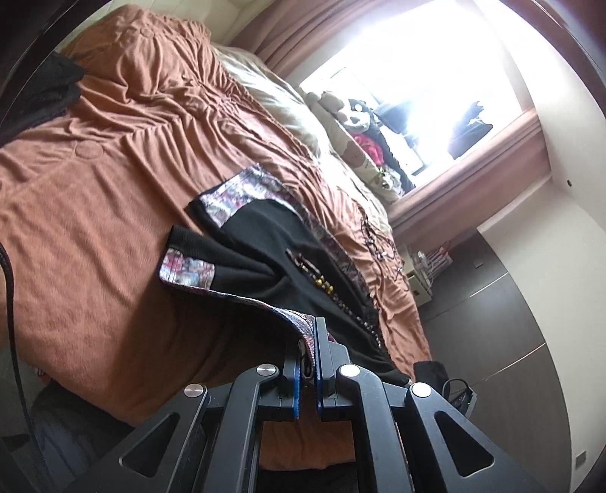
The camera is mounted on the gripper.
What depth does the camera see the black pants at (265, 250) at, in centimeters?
about 38.6cm
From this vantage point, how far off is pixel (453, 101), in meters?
about 1.485m
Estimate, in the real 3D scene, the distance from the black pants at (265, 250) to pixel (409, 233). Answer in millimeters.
about 1730mm
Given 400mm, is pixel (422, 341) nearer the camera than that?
no
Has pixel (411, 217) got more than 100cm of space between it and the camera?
yes
